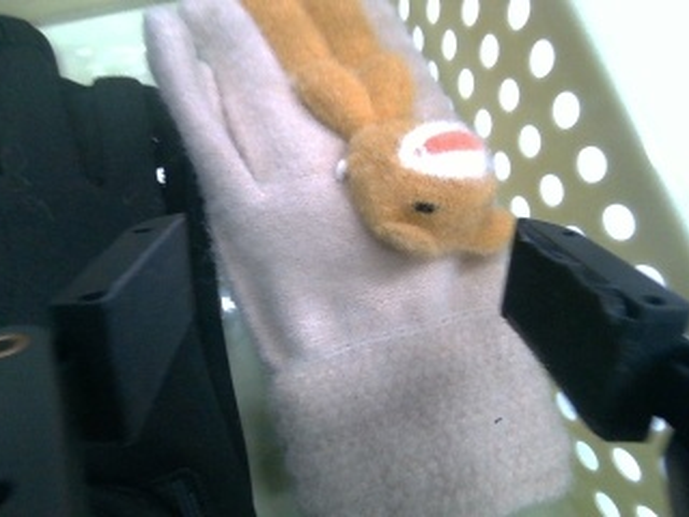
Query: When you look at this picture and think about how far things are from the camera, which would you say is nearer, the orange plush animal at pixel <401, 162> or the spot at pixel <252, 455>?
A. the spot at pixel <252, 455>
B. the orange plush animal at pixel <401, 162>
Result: B.
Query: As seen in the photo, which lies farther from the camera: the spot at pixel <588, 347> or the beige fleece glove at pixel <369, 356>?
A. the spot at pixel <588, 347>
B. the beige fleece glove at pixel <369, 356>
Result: B.
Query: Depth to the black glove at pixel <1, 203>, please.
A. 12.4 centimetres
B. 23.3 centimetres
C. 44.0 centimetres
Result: A.
